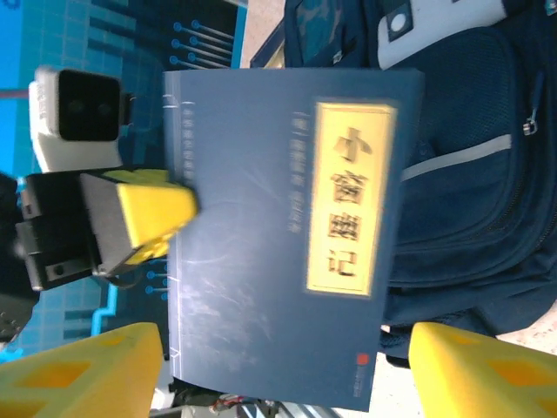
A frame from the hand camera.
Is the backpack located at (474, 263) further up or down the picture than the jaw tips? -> up
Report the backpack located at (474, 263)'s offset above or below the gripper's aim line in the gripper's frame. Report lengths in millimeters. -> down by 61
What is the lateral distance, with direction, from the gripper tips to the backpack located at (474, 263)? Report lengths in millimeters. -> right by 131
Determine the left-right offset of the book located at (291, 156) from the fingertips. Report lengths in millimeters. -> right by 3
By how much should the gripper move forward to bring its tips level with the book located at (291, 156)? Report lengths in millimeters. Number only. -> 87
